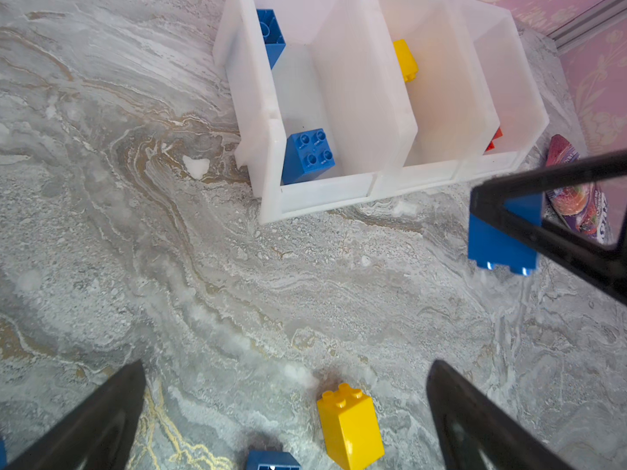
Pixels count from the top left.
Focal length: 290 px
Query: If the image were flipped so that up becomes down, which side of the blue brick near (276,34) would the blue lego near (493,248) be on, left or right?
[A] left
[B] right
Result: [B]
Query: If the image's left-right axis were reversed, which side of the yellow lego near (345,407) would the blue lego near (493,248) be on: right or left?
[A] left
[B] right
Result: [A]
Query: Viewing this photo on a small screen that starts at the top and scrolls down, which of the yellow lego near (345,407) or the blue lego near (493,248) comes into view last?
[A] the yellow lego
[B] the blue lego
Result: [A]
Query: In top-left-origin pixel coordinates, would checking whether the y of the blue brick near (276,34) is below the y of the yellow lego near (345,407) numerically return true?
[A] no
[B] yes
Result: [B]
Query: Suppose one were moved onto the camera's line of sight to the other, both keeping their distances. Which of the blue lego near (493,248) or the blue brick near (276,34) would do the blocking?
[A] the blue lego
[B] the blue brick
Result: [A]
